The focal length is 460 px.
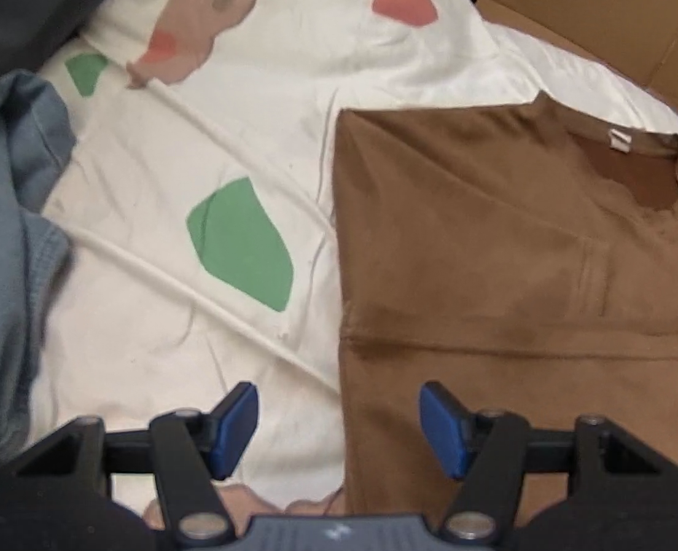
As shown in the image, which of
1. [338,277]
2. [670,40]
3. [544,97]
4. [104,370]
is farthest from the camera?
[670,40]

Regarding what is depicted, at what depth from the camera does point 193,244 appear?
22.7cm

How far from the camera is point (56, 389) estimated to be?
0.606ft

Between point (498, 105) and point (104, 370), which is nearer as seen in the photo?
point (104, 370)

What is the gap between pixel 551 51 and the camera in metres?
0.41

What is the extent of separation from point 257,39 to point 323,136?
4.12 inches

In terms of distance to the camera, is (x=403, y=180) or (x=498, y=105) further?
(x=498, y=105)

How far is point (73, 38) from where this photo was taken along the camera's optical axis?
0.29m

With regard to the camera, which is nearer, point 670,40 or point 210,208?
point 210,208

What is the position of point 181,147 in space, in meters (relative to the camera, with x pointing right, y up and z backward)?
(-0.094, 0.077, -0.255)

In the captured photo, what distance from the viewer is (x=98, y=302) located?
209 millimetres

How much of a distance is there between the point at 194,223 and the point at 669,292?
0.33 metres

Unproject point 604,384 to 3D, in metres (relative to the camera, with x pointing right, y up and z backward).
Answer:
(0.157, -0.064, -0.230)

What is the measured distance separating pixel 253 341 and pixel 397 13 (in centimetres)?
28.3

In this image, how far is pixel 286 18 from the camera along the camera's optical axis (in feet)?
1.00

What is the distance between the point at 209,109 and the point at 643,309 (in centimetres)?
31.9

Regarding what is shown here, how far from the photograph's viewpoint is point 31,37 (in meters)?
0.24

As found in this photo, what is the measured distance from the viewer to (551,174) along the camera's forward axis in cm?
29.8

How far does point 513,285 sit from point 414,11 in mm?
243

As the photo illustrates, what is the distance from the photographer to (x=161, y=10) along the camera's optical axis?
11.62 inches

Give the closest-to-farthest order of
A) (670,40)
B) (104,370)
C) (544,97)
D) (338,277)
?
(104,370) → (338,277) → (544,97) → (670,40)

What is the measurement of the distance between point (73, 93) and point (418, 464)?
32.9 centimetres

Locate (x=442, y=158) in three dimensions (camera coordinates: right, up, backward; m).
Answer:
(0.066, 0.075, -0.279)
